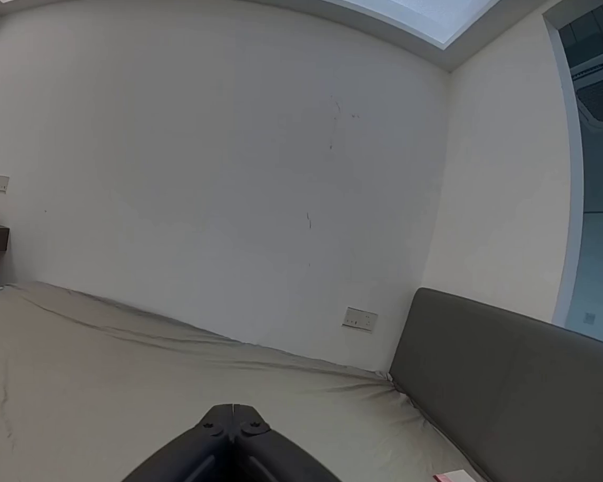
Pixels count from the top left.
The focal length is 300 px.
distance camera to the point at column 328, row 271 (feet): 4.8
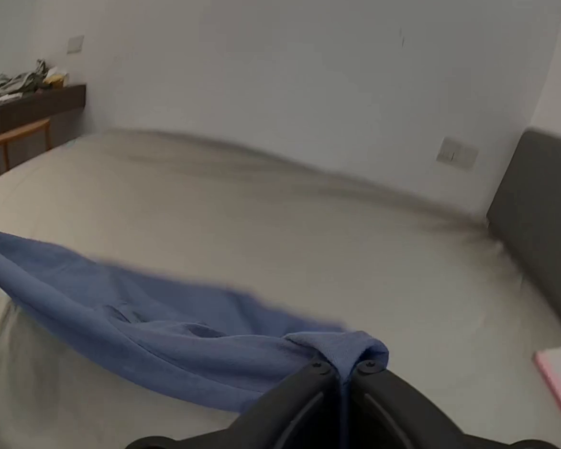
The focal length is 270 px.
distance camera to the point at column 500, row 39 (feet): 2.3
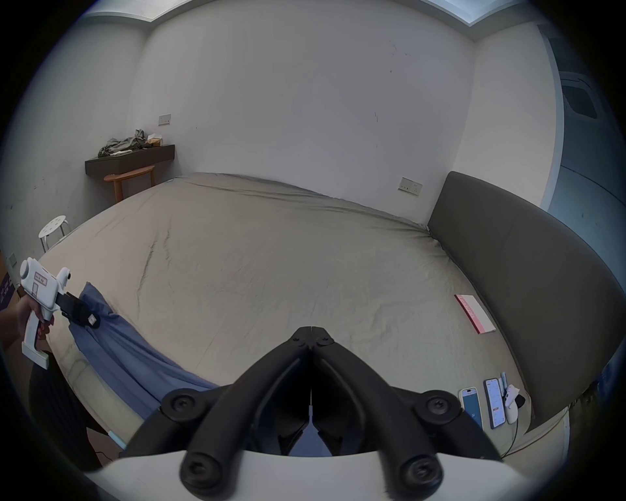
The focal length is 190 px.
distance camera to the point at column 233, row 111 (feet): 3.4
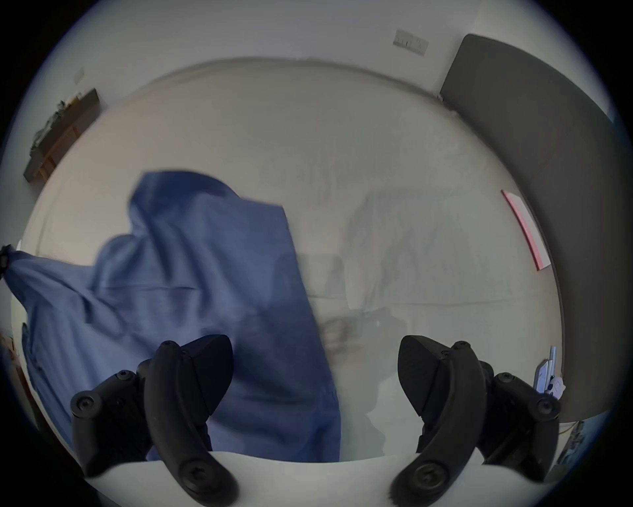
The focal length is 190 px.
distance camera to the point at column 280, row 171 (feet): 0.6
